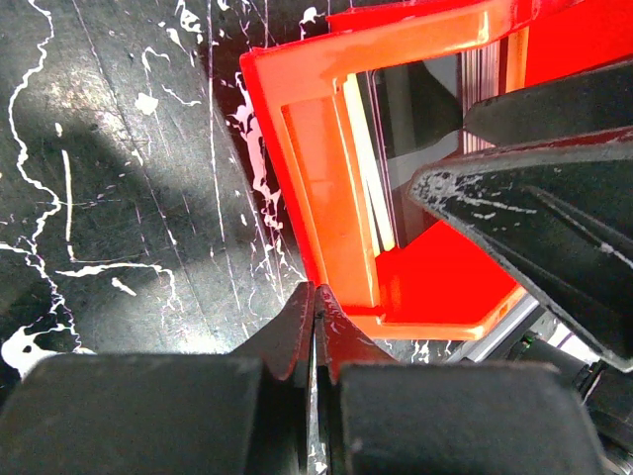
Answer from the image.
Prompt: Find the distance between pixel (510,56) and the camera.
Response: roughly 8 inches

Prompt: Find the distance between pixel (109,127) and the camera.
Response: roughly 5 inches

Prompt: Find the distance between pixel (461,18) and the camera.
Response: roughly 4 inches

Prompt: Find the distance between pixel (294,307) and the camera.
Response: roughly 4 inches

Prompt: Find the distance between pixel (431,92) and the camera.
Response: roughly 7 inches

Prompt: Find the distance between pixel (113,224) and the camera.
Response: roughly 5 inches

